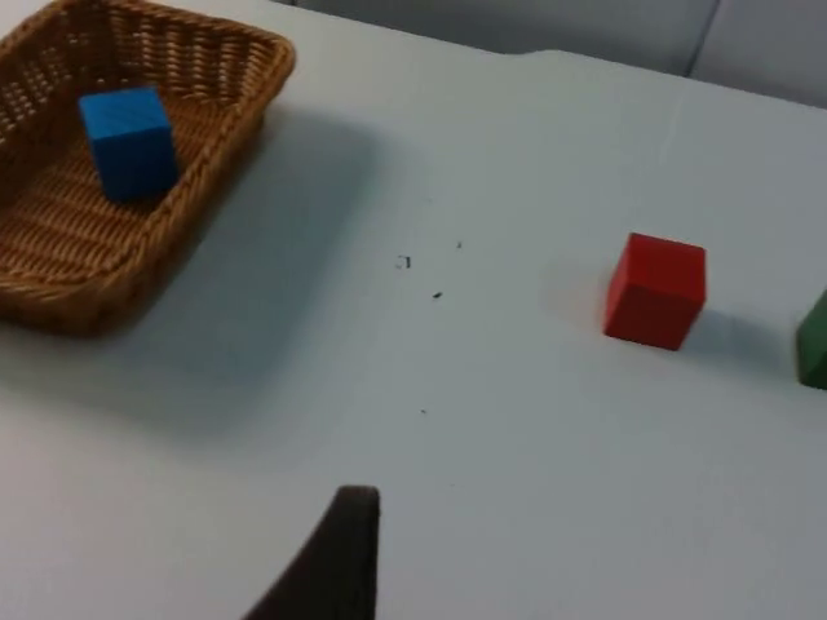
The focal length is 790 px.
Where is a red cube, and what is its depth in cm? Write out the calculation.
Position in the image: (655, 297)
Edge pixels: (646, 344), (668, 241)
Apparent size = √((668 − 646)² + (344 − 241)²) = 105 px
True size ≈ 6.7 cm
Distance from the camera = focal length × true size / apparent size = 790 × 6.7 / 105 = 50.4 cm
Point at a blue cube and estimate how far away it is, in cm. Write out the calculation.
Position in the image: (127, 123)
Edge pixels: (118, 92), (147, 197)
Apparent size = √((147 − 118)² + (197 − 92)²) = 109 px
True size ≈ 7.0 cm
Distance from the camera = focal length × true size / apparent size = 790 × 7.0 / 109 = 50.7 cm
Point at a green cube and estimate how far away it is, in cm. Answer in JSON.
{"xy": [810, 336], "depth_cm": 51.3}
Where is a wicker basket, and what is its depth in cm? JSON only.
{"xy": [84, 258], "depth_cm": 50.5}
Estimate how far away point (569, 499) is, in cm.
43.4
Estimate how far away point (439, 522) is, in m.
0.42
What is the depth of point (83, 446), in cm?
43.0
